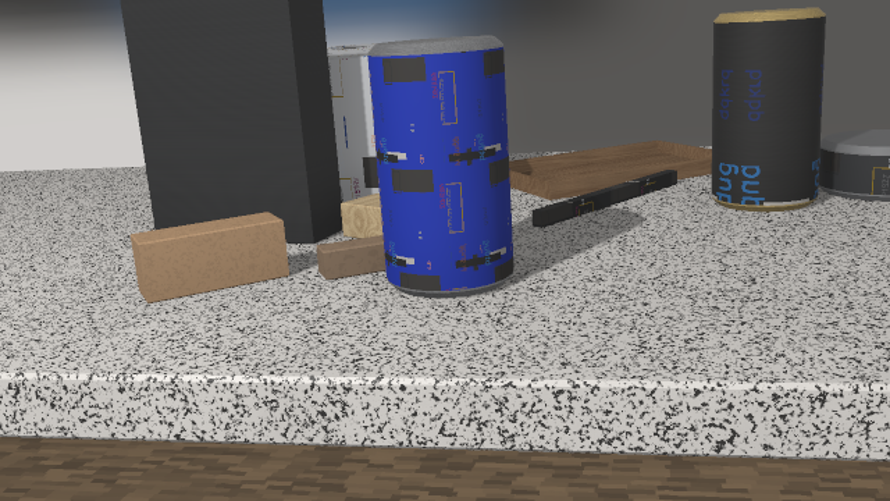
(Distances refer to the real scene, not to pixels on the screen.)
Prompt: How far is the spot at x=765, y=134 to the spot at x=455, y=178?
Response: about 234 millimeters

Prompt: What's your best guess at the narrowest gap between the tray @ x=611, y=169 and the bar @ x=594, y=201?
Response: about 6 millimeters

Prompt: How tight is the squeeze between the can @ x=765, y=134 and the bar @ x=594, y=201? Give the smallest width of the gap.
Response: about 47 millimeters

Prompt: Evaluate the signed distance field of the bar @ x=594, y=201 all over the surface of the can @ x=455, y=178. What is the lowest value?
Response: about 83 millimeters

